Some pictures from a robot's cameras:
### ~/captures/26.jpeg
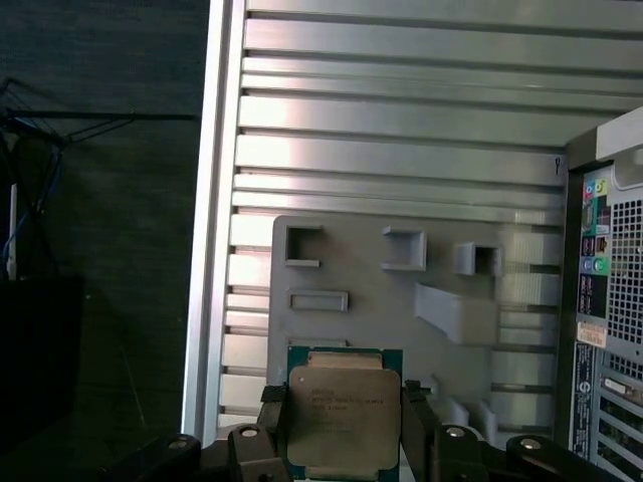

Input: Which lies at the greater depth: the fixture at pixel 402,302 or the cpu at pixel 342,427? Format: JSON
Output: {"answer": "fixture"}
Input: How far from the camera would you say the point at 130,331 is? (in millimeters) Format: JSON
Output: {"answer_mm": 1250}
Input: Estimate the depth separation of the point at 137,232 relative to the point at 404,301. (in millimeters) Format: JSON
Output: {"answer_mm": 879}
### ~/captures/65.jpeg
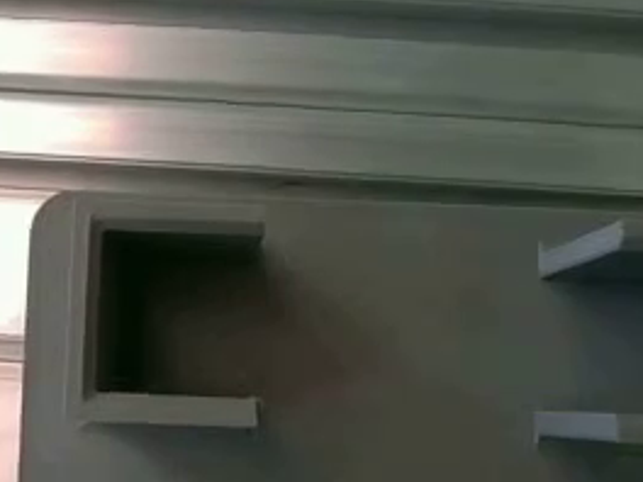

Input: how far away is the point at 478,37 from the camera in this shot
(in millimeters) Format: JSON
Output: {"answer_mm": 227}
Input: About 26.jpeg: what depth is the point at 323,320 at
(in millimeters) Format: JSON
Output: {"answer_mm": 387}
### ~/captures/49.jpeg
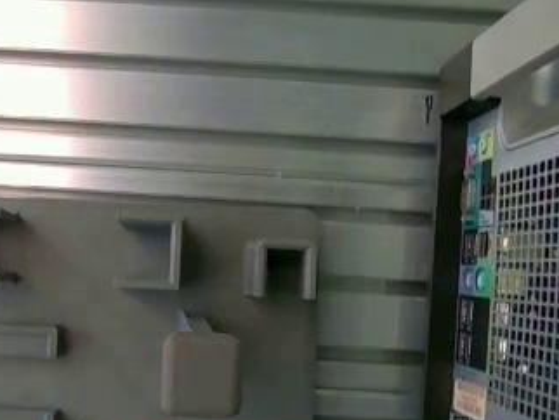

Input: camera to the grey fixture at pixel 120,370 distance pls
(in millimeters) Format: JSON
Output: {"answer_mm": 374}
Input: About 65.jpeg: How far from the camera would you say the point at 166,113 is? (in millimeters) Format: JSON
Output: {"answer_mm": 215}
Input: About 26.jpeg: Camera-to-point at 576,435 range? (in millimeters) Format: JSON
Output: {"answer_mm": 374}
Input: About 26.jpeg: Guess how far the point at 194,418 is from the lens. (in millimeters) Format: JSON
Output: {"answer_mm": 394}
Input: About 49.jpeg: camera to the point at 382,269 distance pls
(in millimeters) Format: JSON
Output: {"answer_mm": 408}
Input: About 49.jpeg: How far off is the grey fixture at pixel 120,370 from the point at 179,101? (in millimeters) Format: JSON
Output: {"answer_mm": 158}
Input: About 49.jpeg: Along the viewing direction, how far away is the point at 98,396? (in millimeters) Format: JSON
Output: {"answer_mm": 371}
